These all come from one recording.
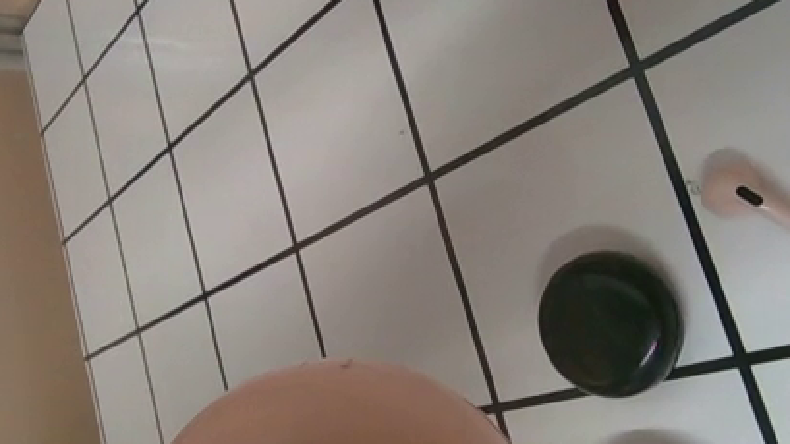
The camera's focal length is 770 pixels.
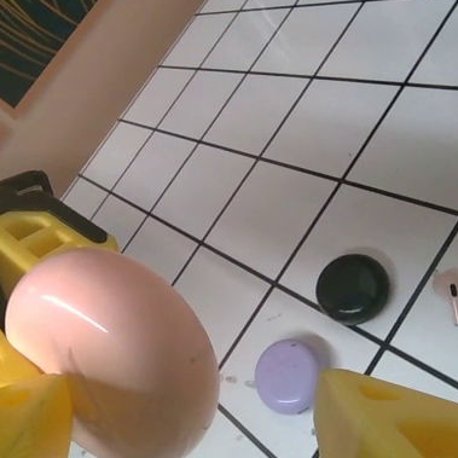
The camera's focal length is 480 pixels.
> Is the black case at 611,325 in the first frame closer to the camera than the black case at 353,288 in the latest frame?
Yes
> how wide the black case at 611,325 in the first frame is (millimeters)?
47 mm
